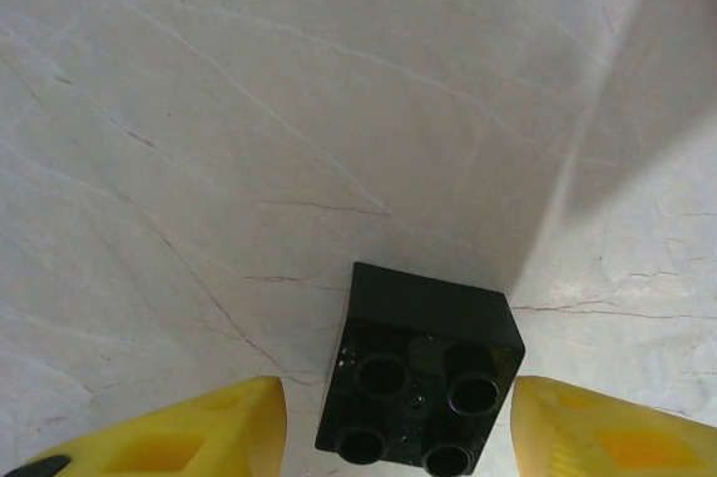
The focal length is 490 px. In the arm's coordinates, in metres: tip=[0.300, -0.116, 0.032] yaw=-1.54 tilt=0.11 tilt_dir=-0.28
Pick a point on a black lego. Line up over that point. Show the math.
Black lego: pixel (420, 373)
Where the gripper would land: (398, 404)
Gap right in the image ~ 0.003 m
Gap up in the image ~ 0.011 m
Image right, in the arm's axes = (cos(yaw), sin(yaw)) = (cos(-1.54), sin(-1.54)) = (0.031, -1.000)
Image up, in the arm's axes = (-sin(yaw), cos(yaw)) = (1.000, 0.031)
Move = gap right * image right + gap up * image up = 0.003 * (0.031, -1.000) + 0.011 * (1.000, 0.031) = (0.011, -0.003) m
New position = tip + move = (0.300, -0.116) + (0.011, -0.003) = (0.311, -0.119) m
Distance to move = sqrt(0.011**2 + (-0.003)**2) = 0.011 m
Lined up to begin with (within 0.02 m)? 0.011 < 0.02, so yes
